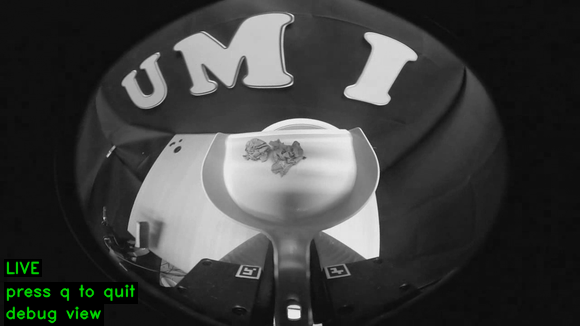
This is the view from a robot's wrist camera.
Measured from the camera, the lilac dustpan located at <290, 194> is 16 cm away.
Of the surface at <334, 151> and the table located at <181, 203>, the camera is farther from the table located at <181, 203>.
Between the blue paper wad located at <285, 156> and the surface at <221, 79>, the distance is 40 cm.
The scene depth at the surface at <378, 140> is 54 cm.
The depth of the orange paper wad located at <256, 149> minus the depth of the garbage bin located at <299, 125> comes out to -18 cm.
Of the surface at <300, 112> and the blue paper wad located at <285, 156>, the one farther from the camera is the surface at <300, 112>.
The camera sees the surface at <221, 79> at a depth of 34 cm.
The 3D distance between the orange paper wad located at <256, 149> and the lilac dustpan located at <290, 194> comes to 8 cm.
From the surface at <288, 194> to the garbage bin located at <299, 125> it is 25 cm.
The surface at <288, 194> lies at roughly 16 cm from the camera.
